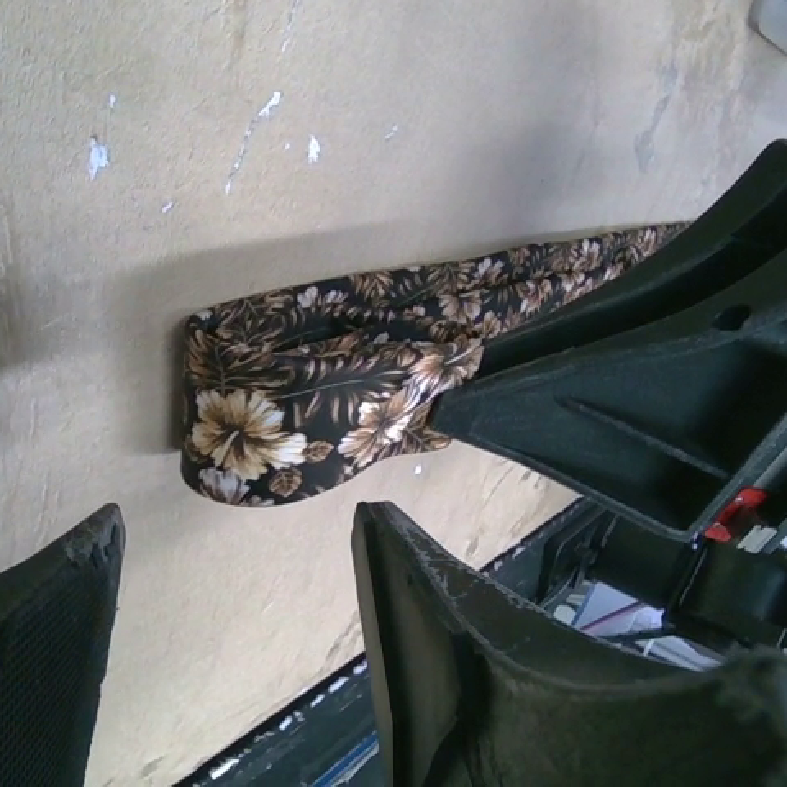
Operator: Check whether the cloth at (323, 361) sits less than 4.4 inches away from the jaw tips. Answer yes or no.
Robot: Yes
